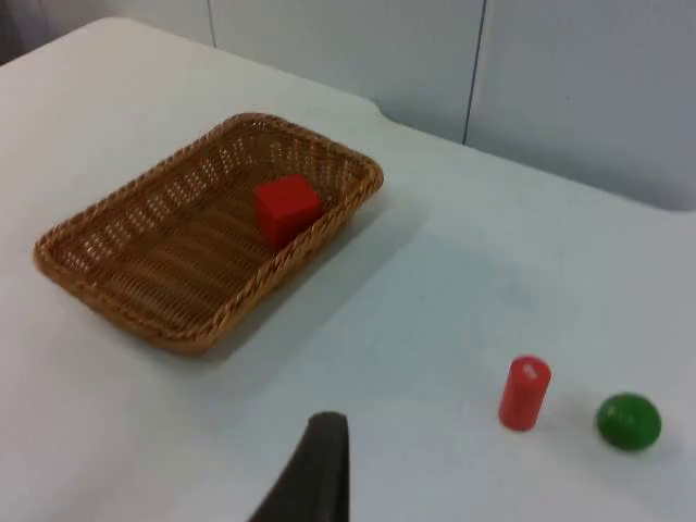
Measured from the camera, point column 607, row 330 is 59 cm away.
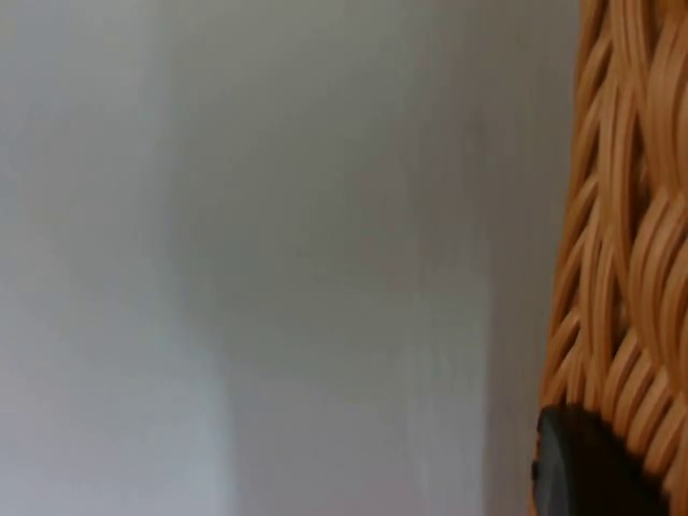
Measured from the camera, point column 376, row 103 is 16 cm away.
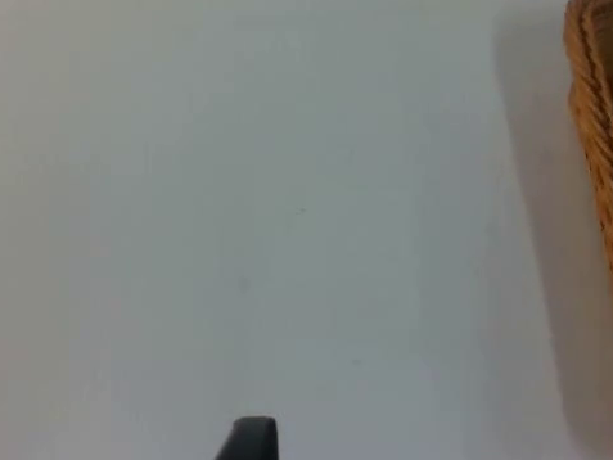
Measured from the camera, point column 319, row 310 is 43 cm away.
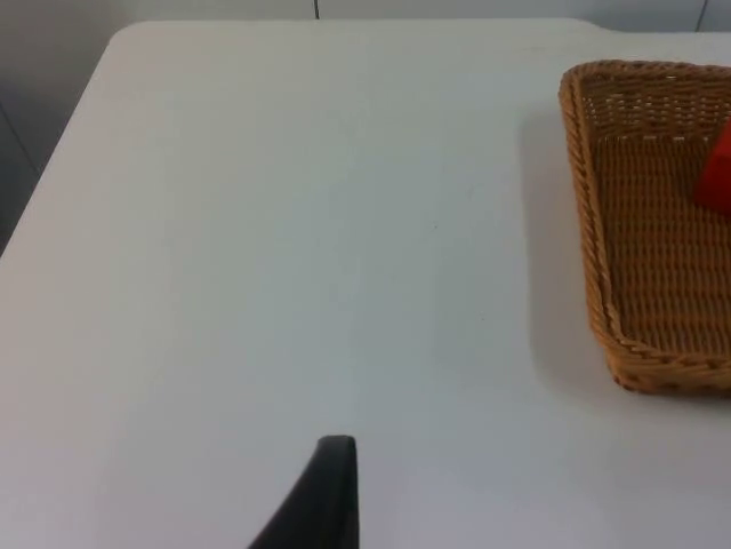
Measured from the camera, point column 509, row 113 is 64 cm away.
